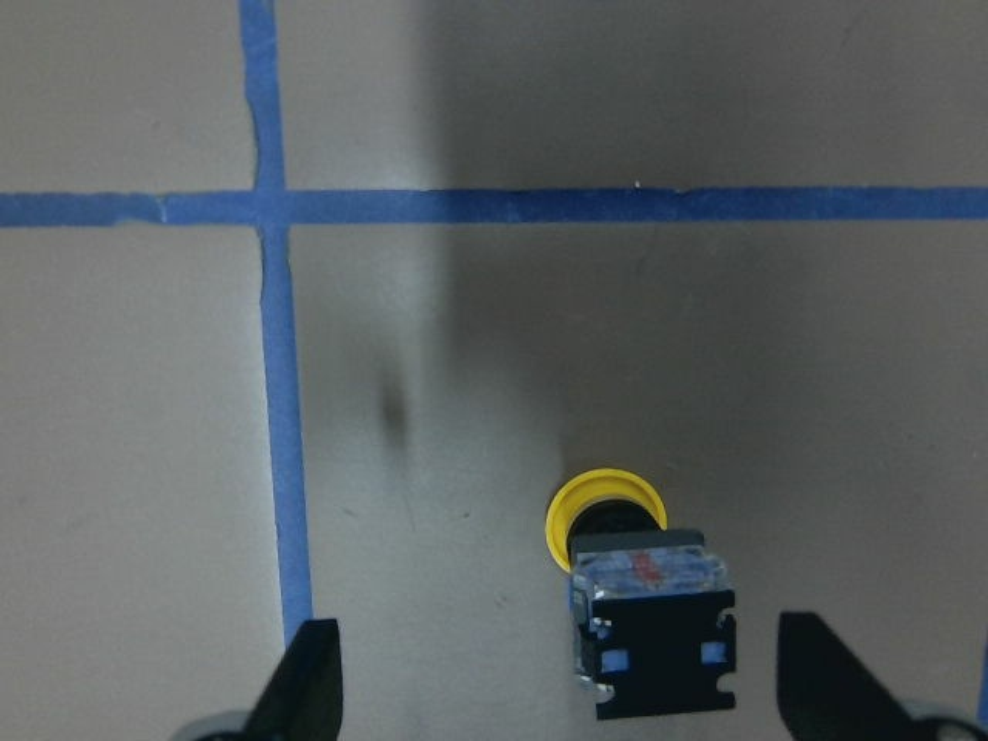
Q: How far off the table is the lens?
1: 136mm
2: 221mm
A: 2
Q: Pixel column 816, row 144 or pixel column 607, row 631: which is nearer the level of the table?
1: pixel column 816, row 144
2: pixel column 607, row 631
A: 1
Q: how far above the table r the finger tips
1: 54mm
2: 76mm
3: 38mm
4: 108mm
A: 2
